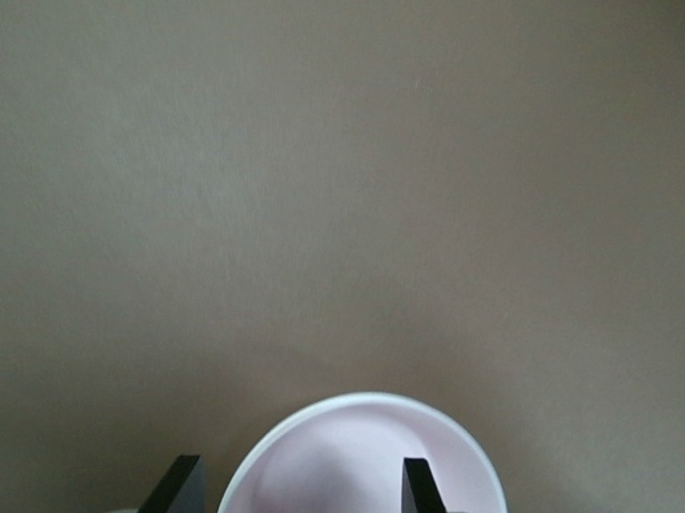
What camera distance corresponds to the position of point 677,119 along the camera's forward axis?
0.960 ft

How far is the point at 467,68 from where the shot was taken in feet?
0.870

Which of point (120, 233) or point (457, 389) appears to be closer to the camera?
point (120, 233)

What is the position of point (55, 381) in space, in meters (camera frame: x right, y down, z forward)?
(-0.121, 0.053, 0.213)

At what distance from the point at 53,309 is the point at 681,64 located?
1.138ft

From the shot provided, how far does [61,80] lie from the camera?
221 mm

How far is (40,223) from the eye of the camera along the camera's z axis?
0.215m

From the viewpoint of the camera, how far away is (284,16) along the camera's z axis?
0.805 ft

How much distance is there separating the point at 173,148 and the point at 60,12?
0.073 metres

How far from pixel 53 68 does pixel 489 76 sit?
20.3 cm

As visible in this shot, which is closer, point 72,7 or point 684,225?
point 72,7

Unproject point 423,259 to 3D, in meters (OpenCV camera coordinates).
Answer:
(0.039, 0.002, 0.253)

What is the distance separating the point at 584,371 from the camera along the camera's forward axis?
27.0 centimetres

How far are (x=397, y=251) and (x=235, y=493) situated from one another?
0.130 m

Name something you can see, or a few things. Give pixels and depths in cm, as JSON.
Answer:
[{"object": "pink bowl", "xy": [351, 507], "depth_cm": 23.1}]

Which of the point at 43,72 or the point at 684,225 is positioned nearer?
the point at 43,72

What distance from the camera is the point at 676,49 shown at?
29.5 centimetres

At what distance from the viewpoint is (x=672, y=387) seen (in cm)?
28.2
